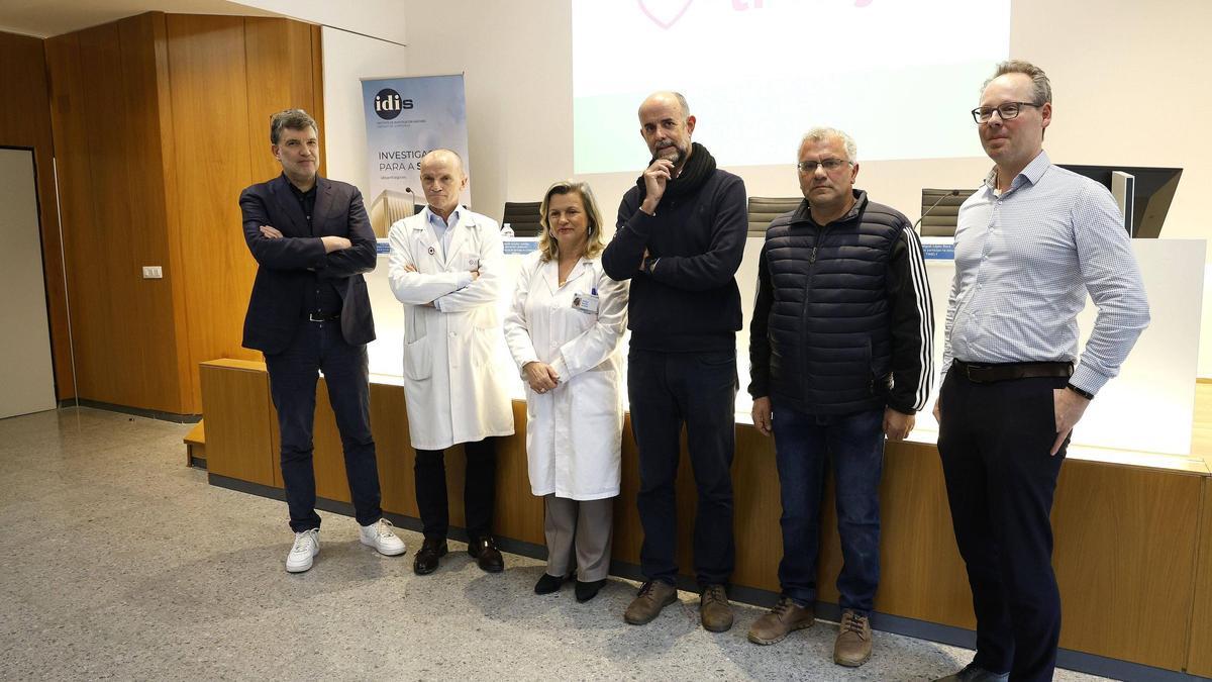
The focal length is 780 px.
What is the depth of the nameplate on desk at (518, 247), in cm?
358.2
